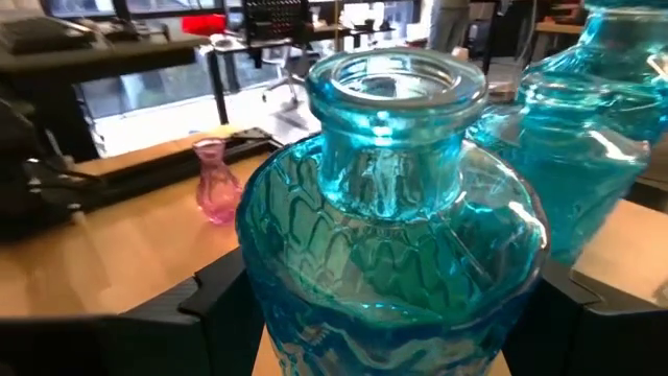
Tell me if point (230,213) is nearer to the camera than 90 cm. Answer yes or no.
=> yes
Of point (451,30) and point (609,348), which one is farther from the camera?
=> It would be point (451,30).
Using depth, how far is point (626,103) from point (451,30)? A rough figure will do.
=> It comes to 362 cm.
